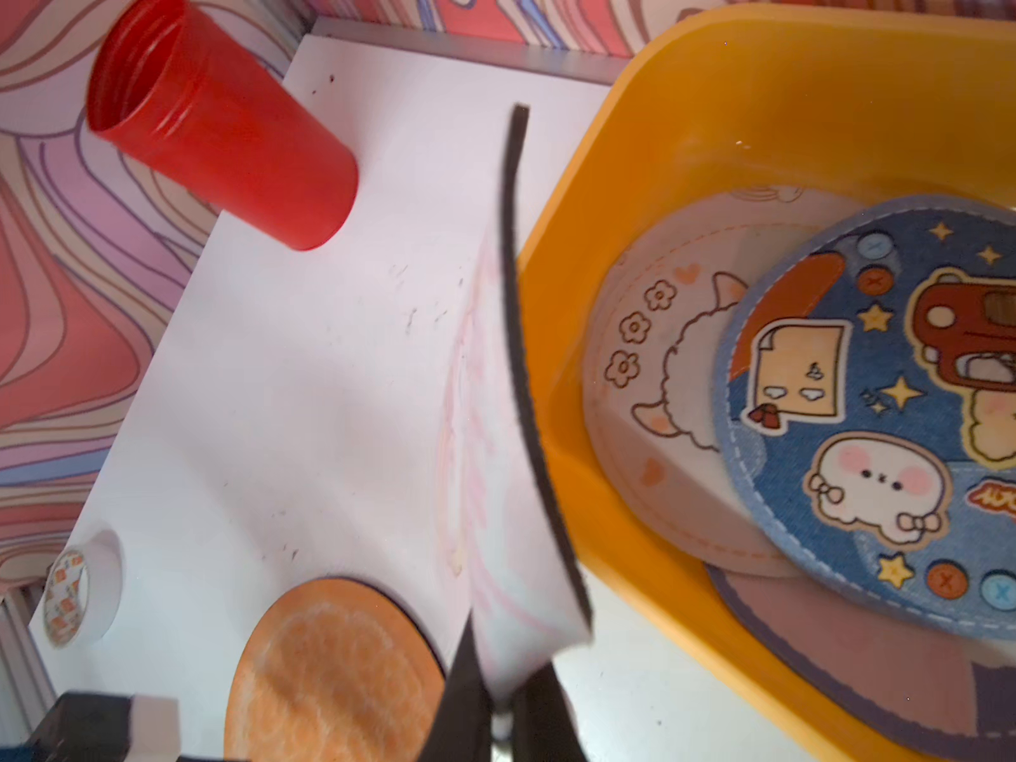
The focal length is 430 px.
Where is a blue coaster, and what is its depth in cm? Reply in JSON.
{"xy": [907, 408], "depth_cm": 18.7}
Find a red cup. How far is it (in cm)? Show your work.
Location: (215, 124)
Opposite edges: (186, 189), (264, 67)
Span in pixels = √((264 − 186)² + (189 − 67)²) = 145 px
Real span ≈ 10.1 cm
Depth = focal length × real span / span in pixels = 430 × 10.1 / 145 = 30.0 cm
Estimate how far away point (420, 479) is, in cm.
31.2
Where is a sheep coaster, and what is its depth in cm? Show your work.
Location: (658, 370)
Opposite edges: (678, 548), (737, 191)
Span in pixels = √((737 − 678)² + (548 − 191)²) = 362 px
Real span ≈ 20.0 cm
Depth = focal length × real span / span in pixels = 430 × 20.0 / 362 = 23.8 cm
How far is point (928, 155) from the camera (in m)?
0.213
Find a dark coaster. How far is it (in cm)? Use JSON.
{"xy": [842, 660], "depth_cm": 18.2}
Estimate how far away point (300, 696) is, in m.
0.310
